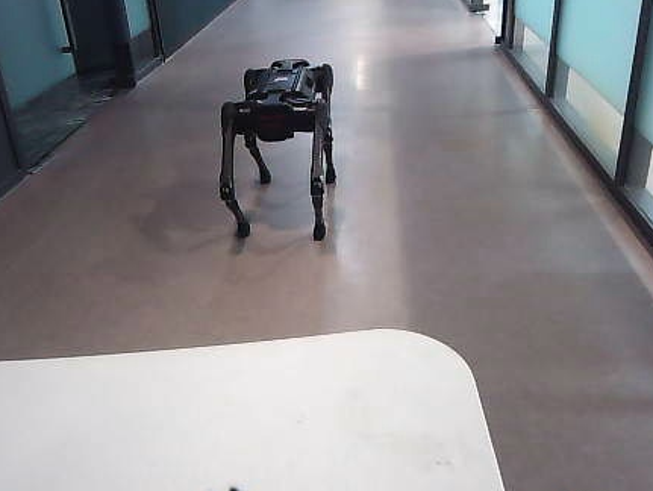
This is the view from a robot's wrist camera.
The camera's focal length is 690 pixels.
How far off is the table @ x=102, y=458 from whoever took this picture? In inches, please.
About 13.2 inches.
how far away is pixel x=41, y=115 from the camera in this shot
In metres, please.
About 2.500 metres.
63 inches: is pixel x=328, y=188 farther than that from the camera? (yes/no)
Yes.
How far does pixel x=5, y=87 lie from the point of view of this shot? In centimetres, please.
About 225.6 centimetres.
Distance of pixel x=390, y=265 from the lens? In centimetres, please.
About 178.8 centimetres.
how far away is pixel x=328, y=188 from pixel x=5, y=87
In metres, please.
About 1.122 metres.
